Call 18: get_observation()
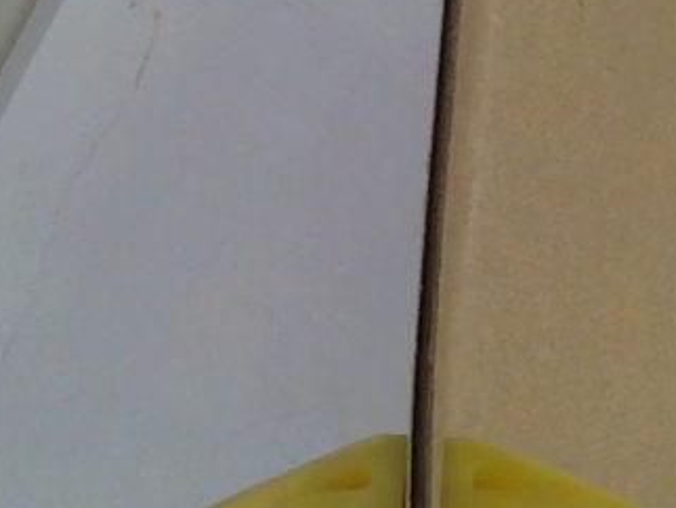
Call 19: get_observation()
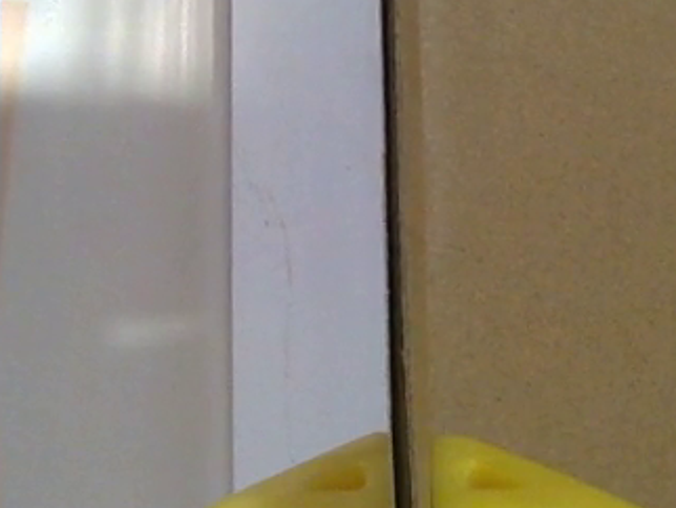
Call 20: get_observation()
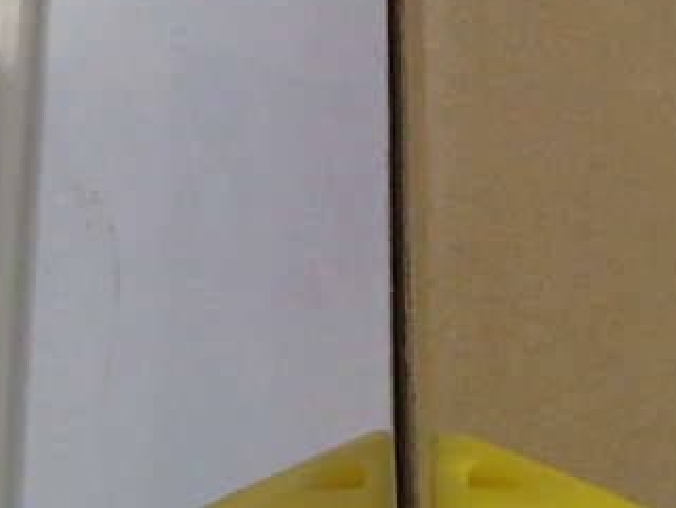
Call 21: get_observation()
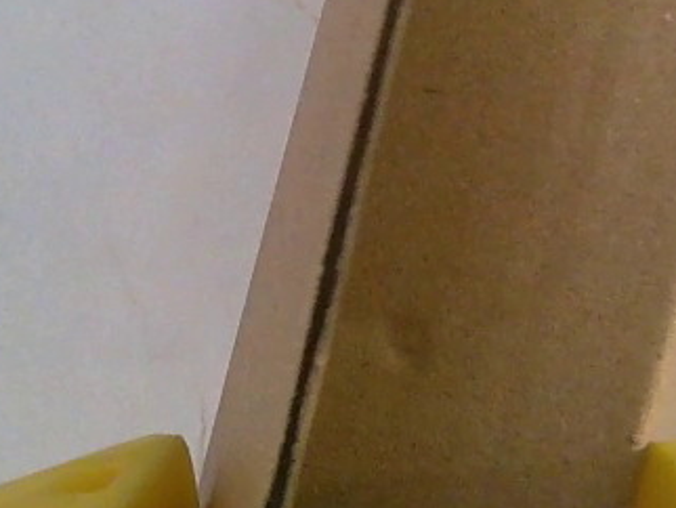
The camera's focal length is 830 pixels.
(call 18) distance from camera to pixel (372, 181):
33.0 centimeters
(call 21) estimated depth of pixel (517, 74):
8.9 centimeters
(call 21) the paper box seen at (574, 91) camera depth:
8.9 centimeters
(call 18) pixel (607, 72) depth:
14.9 centimeters
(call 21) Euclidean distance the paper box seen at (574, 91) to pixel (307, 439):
4.7 centimeters
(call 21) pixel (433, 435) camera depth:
9.0 centimeters
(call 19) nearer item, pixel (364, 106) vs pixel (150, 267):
pixel (364, 106)
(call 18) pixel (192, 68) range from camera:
37.7 centimeters
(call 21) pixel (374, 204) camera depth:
8.8 centimeters
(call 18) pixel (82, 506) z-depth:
35.2 centimeters
